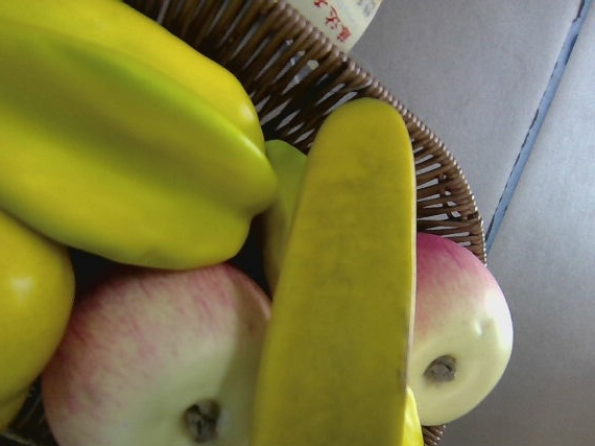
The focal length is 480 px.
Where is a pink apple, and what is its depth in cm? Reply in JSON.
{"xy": [461, 344], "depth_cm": 18.3}
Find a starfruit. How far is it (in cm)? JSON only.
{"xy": [113, 138], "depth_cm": 11.6}
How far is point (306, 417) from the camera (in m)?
0.117
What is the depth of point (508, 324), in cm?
19.5
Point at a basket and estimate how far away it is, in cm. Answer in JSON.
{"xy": [294, 73], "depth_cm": 17.2}
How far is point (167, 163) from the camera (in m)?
0.126
